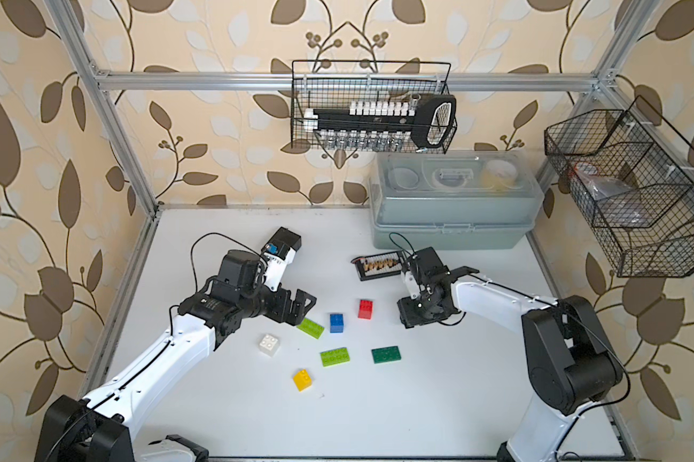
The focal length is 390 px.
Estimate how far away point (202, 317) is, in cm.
57.6
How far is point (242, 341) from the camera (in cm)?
94.1
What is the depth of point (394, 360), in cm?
91.5
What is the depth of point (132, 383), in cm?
46.6
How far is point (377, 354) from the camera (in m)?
0.919
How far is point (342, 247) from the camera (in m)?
1.130
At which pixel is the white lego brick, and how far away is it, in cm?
(268, 344), 90.4 cm
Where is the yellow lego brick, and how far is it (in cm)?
(302, 376), 86.9 cm
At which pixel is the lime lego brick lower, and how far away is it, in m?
(334, 357), 0.916 m
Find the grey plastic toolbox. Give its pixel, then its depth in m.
(419, 199), 0.960 m
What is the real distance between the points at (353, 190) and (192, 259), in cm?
65.2
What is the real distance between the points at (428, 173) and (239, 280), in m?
0.687
